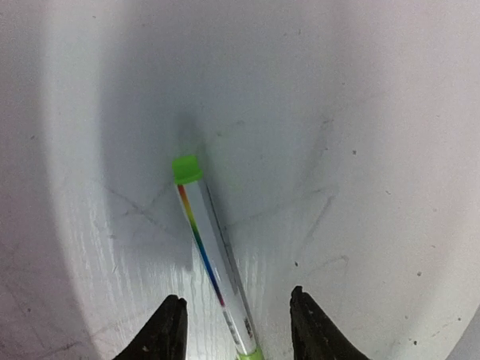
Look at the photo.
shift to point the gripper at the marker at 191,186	1.8cm left; 3.9cm up
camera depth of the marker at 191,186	9.7cm
